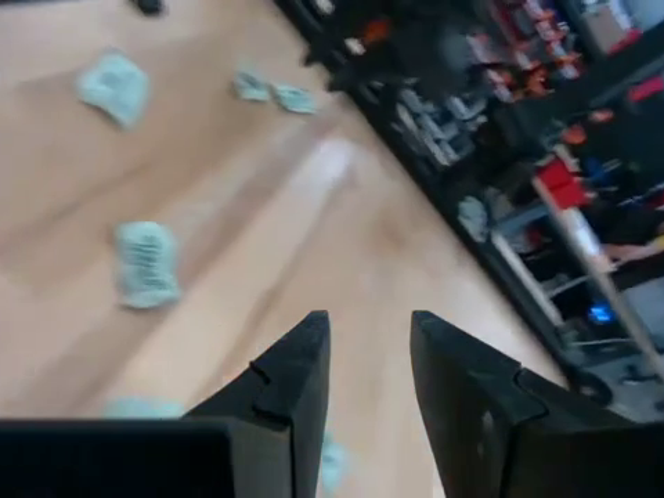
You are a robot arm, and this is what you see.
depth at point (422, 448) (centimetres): 34.2
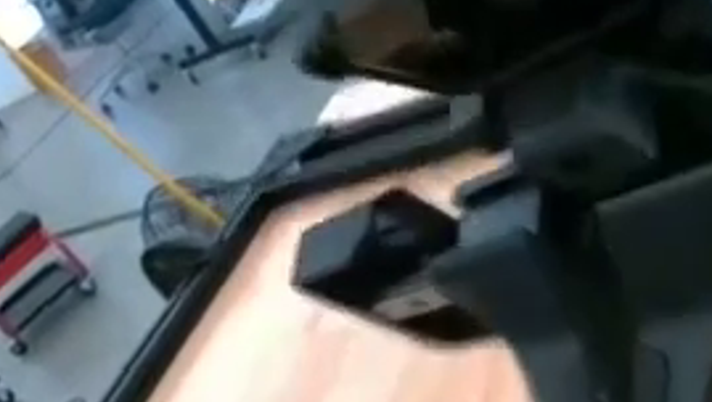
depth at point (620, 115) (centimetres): 14.3
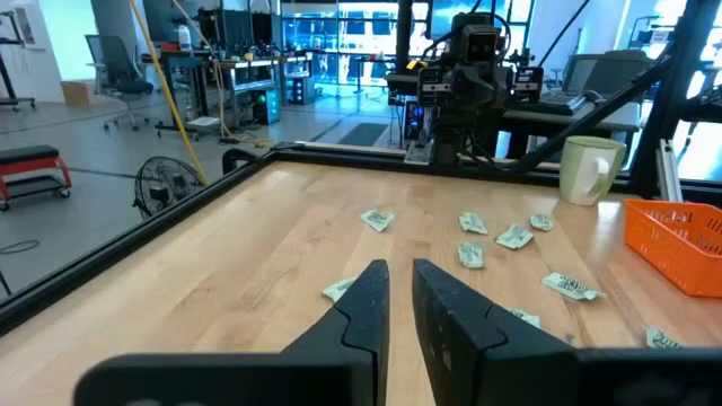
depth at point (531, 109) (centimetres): 117.6
